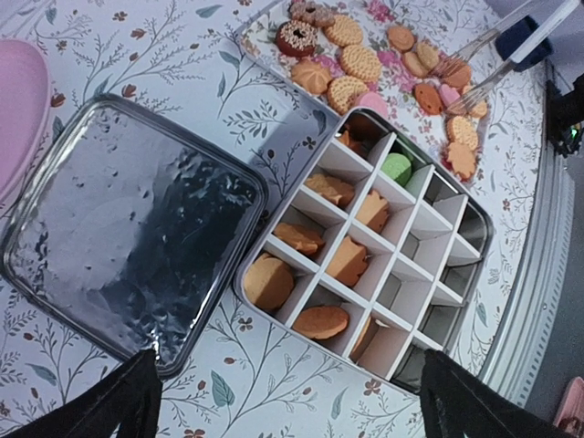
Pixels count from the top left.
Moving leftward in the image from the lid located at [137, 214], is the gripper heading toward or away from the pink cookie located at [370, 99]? Away from
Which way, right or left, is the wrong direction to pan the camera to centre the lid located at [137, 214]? Right
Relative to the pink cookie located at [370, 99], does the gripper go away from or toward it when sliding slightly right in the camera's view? Toward
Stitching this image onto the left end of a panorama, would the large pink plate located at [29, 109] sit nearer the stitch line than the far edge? No
